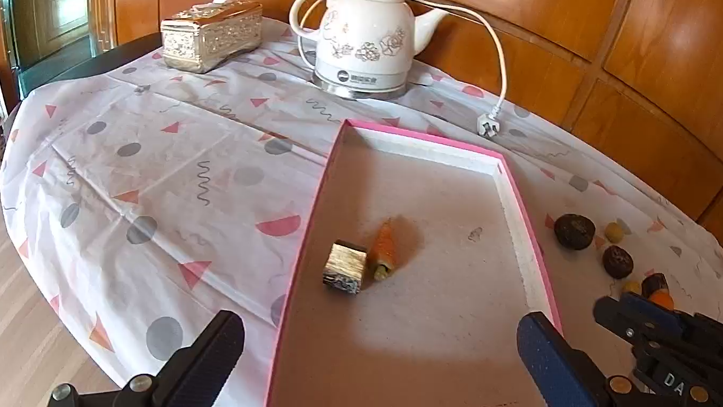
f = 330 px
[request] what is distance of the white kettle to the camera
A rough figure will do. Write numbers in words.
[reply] Forty centimetres.
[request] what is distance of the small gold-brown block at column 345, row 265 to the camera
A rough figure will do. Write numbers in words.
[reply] Twenty-one centimetres.
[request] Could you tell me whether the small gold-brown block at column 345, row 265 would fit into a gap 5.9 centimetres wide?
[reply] Yes.
